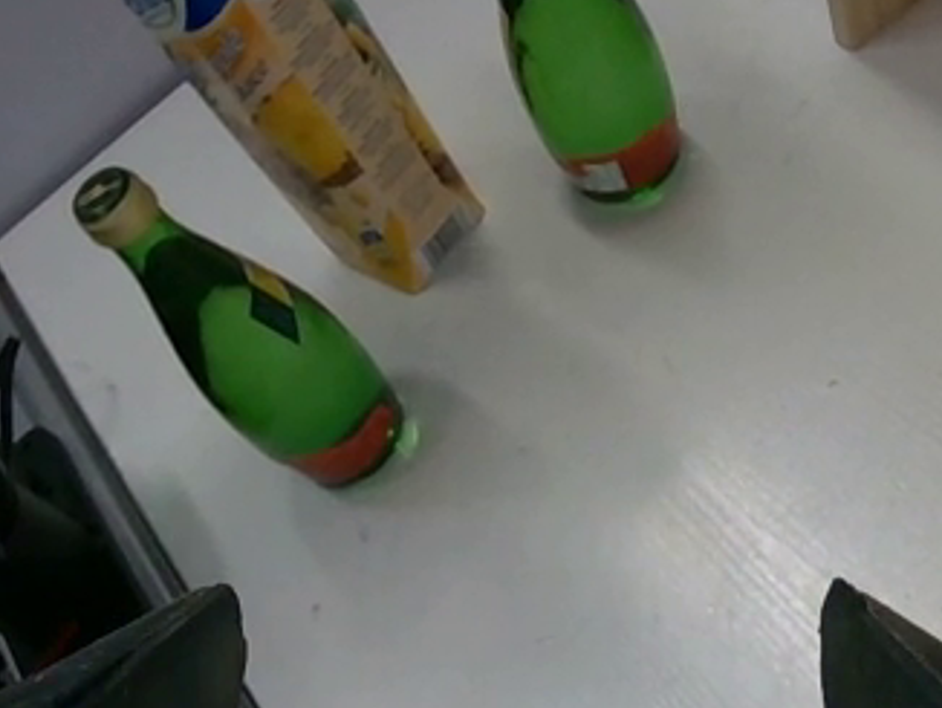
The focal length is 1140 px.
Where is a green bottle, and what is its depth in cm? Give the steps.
Location: (275, 362)
Edges: (189, 368), (279, 278)
Apparent size = √((279 - 189)² + (368 - 278)²) = 127 px
True size ≈ 5.2 cm
Distance from the camera = focal length · true size / apparent size = 1140 · 5.2 / 127 = 46.7 cm
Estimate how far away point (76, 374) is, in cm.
65.9
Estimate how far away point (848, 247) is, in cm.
51.5
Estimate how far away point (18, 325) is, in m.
0.698
